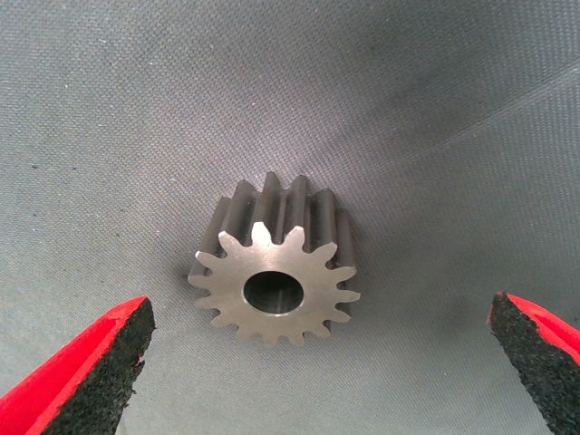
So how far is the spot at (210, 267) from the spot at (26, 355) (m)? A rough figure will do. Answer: 0.12 m
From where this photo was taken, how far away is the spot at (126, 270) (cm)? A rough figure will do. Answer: 11 cm
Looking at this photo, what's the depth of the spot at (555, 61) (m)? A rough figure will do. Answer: 0.08 m
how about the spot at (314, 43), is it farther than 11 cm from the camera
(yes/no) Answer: No
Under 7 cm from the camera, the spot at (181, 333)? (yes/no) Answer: No
